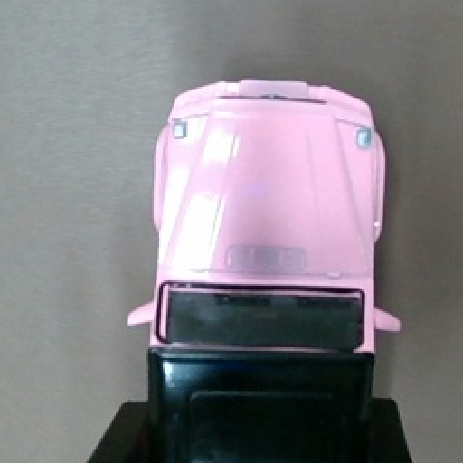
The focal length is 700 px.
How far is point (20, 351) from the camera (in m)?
0.20
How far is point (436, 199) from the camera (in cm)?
20.4
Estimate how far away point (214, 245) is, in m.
0.14
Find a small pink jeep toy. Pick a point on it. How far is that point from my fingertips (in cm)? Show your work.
Where the fingertips would meet: at (256, 435), depth ≈ 16.4 cm
Small pink jeep toy: at (268, 167), depth ≈ 14.4 cm
Forward = object depth - fingertip depth = 14.4 - 16.4 = -2.0 cm
Right of the fingertips ≈ 0.4 cm
Down from the fingertips ≈ -6.3 cm
Straight-line distance = √(forward² + right² + down²) = √((-2.0)² + 0.4² + (-6.3)²) = 6.6 cm
